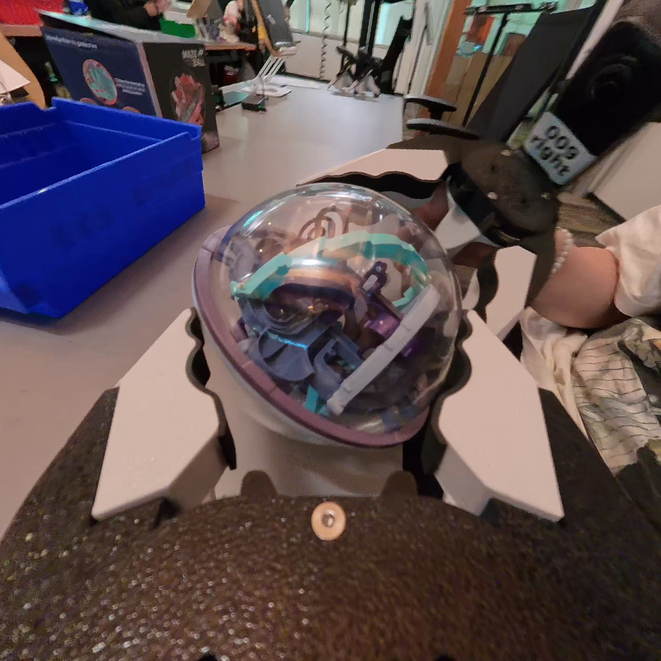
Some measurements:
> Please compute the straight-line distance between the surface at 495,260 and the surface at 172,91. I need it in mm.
approximately 601 mm
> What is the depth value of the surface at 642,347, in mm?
approximately 264 mm
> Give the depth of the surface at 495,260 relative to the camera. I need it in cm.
approximately 17.1 cm
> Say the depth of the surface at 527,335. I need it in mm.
approximately 366 mm
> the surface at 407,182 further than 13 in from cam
no
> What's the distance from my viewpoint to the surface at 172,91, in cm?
approximately 47.3 cm
